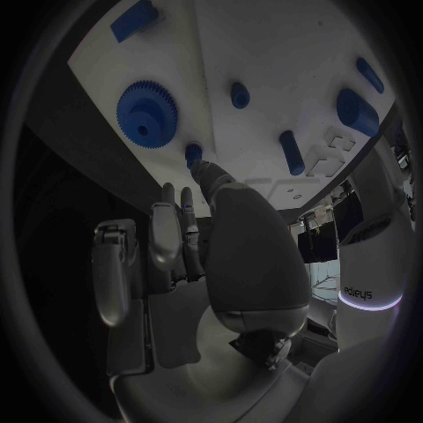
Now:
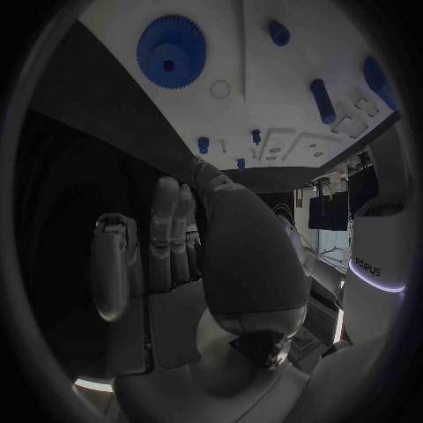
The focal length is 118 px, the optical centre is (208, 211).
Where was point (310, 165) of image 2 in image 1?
[291, 207]
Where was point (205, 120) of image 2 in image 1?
[183, 174]
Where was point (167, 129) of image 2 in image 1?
[149, 180]
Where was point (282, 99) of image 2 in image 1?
[253, 154]
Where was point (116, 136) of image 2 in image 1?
[103, 178]
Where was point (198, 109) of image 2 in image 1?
[176, 165]
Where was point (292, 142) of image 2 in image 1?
[269, 190]
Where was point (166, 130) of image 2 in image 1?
[148, 181]
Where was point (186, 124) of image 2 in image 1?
[166, 177]
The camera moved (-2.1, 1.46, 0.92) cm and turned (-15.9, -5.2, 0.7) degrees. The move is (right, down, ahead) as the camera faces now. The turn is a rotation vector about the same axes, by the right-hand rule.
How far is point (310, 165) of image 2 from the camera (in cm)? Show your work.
Match in image 1: (291, 207)
Lens distortion: too large to triangulate
Depth by eye ≈ 26.4 cm
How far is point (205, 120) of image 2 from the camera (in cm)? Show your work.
Match in image 1: (183, 174)
Lens distortion: too large to triangulate
Depth by eye ≈ 16.1 cm
